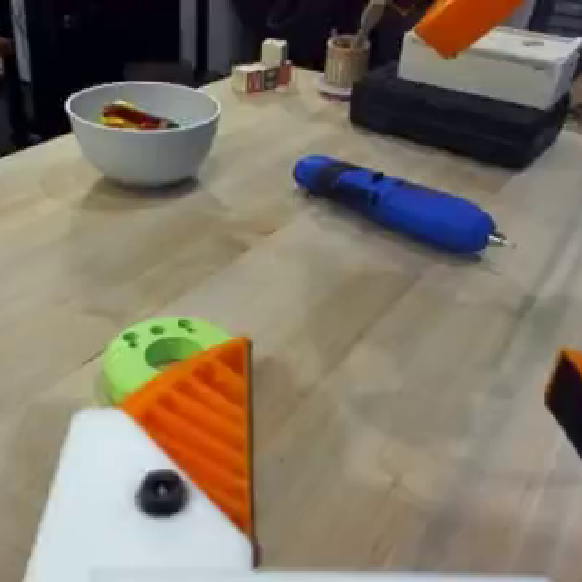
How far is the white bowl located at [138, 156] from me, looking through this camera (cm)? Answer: It's 61 centimeters away.
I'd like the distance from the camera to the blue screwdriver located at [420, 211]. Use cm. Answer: Its depth is about 59 centimeters.
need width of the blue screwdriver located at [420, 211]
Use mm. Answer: The blue screwdriver located at [420, 211]: about 45 millimeters.
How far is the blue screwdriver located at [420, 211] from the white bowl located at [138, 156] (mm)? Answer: Looks like 260 millimeters.
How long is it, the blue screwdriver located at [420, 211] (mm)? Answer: That's around 215 millimeters.
